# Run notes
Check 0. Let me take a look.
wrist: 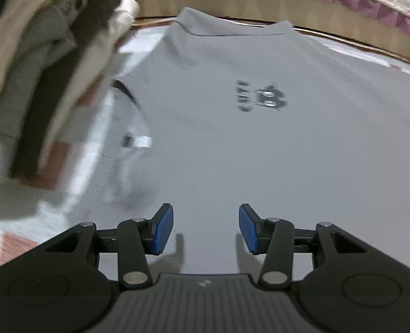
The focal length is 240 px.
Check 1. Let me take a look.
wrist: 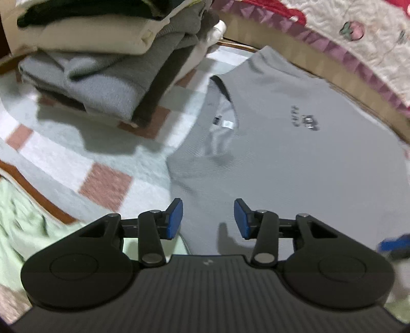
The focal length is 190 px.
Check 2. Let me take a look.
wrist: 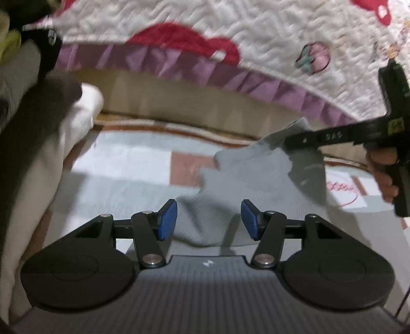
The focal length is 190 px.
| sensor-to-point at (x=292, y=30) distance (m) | 0.240 |
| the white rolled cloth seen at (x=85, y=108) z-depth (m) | 0.217 |
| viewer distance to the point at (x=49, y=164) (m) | 0.160 |
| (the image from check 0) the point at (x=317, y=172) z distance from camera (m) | 0.236 |
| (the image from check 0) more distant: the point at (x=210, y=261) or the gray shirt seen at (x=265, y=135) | gray shirt seen at (x=265, y=135) |
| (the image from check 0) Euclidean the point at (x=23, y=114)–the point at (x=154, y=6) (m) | 0.390 |
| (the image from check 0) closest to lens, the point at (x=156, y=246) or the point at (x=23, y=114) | point at (x=156, y=246) |
